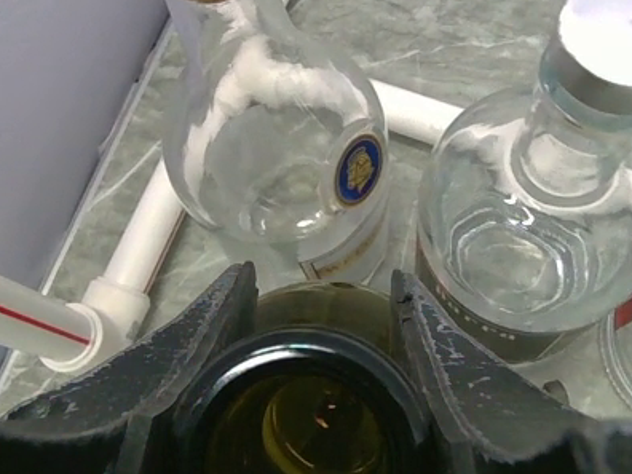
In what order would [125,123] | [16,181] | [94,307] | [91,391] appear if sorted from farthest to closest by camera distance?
[125,123], [16,181], [94,307], [91,391]

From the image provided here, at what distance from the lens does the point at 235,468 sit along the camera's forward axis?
0.10m

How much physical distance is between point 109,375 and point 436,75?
366mm

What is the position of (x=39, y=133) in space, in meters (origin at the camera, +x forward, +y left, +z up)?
(0.402, 0.158, 0.060)

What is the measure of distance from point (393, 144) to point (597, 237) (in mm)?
196

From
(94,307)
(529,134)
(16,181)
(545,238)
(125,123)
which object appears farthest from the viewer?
(125,123)

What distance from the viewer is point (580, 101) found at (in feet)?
0.52

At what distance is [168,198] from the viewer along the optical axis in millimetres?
388

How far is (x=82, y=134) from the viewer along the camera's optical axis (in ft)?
1.45

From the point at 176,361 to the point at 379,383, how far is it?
1.08 inches

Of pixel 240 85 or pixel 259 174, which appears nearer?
pixel 240 85

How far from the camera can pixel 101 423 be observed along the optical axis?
0.07 metres

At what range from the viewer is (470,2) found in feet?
1.43

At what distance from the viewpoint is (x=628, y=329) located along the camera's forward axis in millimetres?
311

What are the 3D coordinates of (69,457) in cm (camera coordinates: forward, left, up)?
(5.4, 1.9, -1.7)

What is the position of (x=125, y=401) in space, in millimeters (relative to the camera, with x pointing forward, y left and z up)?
(81, 22, -19)

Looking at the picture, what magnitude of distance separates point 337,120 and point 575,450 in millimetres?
207

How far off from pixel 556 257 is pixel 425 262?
5.9cm

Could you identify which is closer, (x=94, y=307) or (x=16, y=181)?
(x=94, y=307)

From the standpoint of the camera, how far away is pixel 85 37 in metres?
0.41

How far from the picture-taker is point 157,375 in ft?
0.29

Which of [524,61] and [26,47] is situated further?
[524,61]

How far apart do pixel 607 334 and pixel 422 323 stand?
0.27 metres
